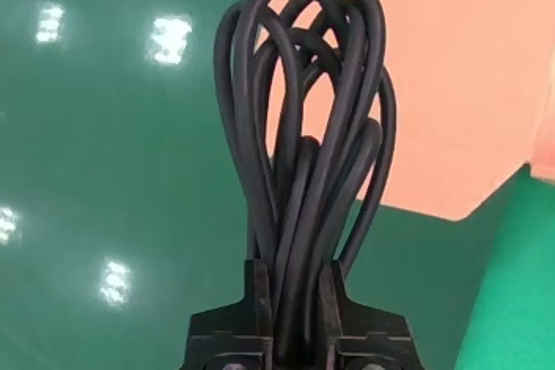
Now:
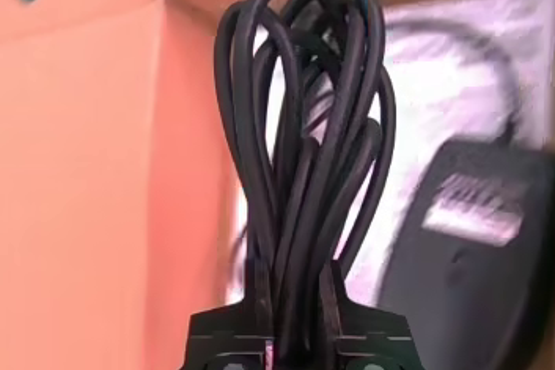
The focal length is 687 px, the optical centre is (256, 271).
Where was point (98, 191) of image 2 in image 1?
out of view
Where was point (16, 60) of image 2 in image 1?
out of view
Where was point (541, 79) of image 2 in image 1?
out of view
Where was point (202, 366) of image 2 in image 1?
on the gripper
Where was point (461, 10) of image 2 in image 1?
out of view
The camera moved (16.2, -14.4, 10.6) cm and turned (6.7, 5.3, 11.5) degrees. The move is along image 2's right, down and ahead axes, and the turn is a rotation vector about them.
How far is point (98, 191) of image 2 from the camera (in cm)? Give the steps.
Same point in image 1: out of view, so can't triangulate
Depth by eye ≈ 32.2 cm
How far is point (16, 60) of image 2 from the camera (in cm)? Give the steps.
Same point in image 1: out of view, so can't triangulate
Depth by eye ≈ 36.6 cm
